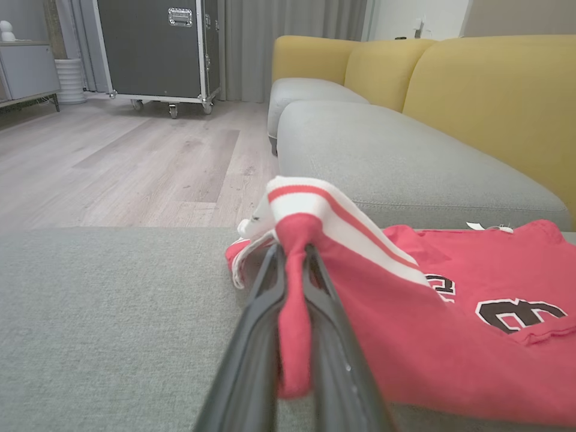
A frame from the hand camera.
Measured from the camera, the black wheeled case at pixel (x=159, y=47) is two hundred eleven centimetres away.
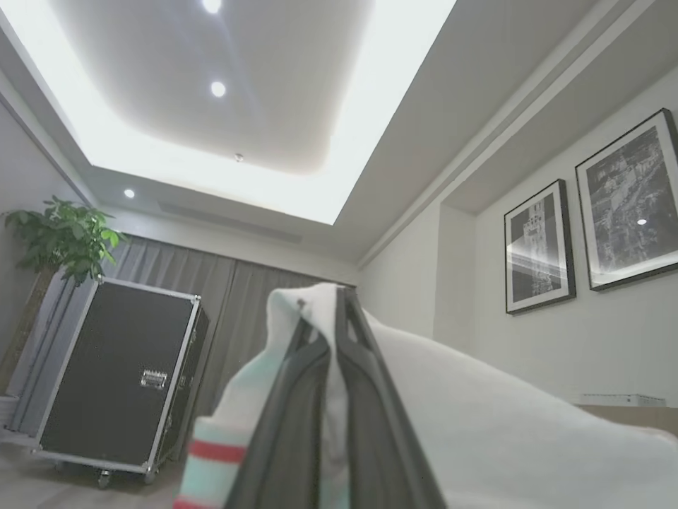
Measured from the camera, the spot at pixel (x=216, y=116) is two hundred forty-nine centimetres away.
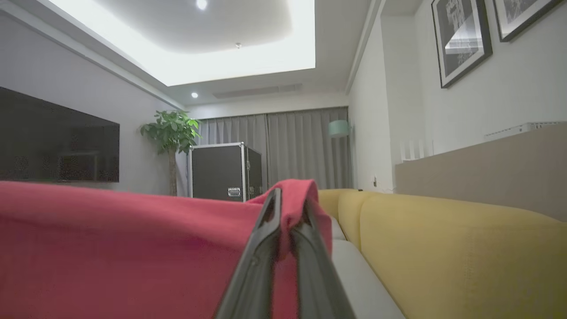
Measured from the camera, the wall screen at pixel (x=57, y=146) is one hundred eighty-nine centimetres away.
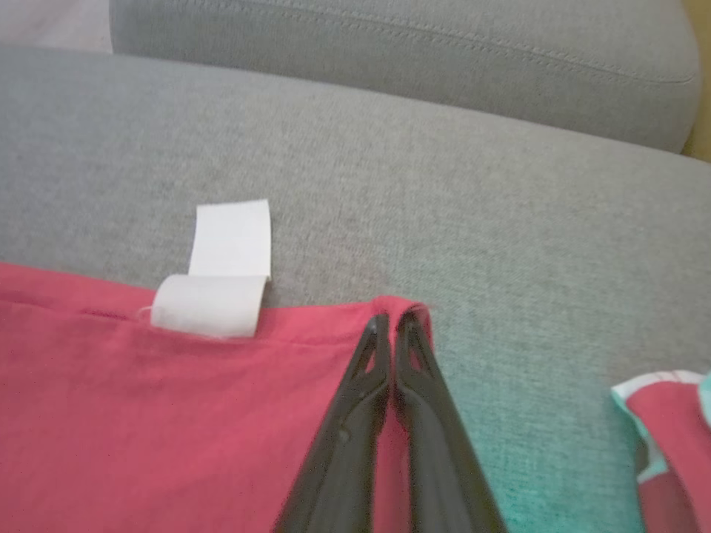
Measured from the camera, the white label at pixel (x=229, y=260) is thirteen centimetres away.
